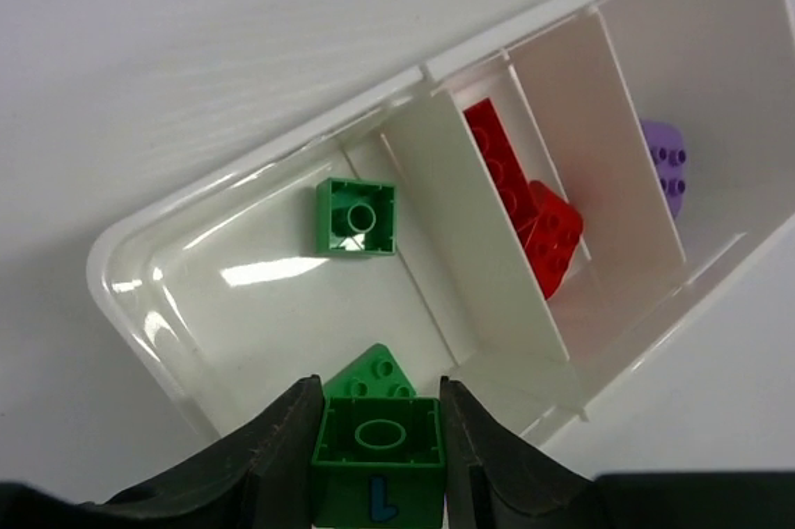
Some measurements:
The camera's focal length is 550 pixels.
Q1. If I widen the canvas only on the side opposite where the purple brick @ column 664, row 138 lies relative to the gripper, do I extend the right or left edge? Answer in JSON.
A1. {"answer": "left"}

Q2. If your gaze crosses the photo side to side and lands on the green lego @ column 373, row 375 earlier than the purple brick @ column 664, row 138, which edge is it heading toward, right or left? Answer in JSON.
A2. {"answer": "right"}

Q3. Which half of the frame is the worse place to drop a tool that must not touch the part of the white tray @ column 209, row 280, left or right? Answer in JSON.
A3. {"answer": "left"}

